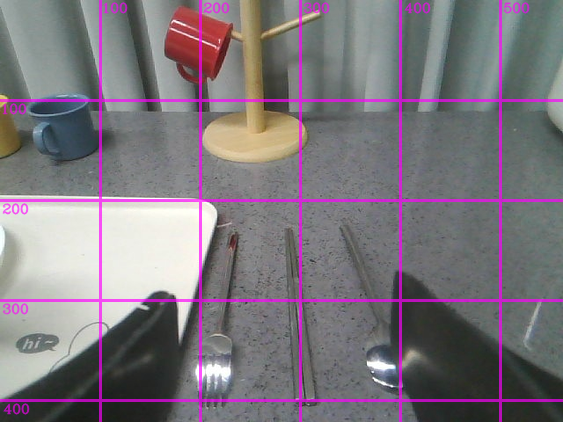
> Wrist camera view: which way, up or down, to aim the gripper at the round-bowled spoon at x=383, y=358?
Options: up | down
down
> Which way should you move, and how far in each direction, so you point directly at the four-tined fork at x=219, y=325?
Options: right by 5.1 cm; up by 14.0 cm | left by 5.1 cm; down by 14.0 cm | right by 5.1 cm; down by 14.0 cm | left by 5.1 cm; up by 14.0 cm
left by 5.1 cm; down by 14.0 cm
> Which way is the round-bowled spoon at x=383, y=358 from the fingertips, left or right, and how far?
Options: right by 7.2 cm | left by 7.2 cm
right by 7.2 cm
